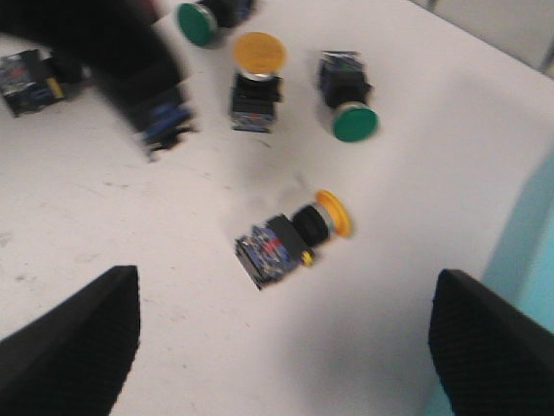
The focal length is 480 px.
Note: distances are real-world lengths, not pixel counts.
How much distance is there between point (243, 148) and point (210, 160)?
3.0cm

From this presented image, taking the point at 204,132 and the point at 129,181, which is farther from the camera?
the point at 204,132

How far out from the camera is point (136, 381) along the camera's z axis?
12.09 inches

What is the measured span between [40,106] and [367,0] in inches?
13.33

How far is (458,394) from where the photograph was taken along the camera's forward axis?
103mm

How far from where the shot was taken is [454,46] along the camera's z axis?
485 millimetres

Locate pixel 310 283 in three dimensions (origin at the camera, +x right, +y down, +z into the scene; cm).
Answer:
(2.4, 5.5, 35.0)

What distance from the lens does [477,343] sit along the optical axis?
3.70 inches

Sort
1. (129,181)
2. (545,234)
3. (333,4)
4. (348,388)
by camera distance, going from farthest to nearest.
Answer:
(333,4)
(129,181)
(348,388)
(545,234)

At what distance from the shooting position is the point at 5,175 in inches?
14.12

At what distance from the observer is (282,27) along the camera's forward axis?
0.470m

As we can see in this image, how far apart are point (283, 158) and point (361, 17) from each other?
20.0cm

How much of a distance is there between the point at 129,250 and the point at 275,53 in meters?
0.175

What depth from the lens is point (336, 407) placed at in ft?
1.033

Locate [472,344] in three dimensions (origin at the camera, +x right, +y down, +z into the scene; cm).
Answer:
(3.9, 2.7, 9.6)

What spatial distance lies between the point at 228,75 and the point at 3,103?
0.600ft

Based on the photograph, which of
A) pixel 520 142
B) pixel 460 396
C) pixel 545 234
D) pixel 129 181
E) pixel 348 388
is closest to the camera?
pixel 460 396

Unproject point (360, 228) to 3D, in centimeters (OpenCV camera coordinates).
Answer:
(6.6, 1.6, 37.6)

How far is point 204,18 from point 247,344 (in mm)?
277

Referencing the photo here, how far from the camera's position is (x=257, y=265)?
1.052 ft

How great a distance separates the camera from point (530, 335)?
0.277 feet

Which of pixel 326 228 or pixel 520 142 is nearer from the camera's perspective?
pixel 326 228
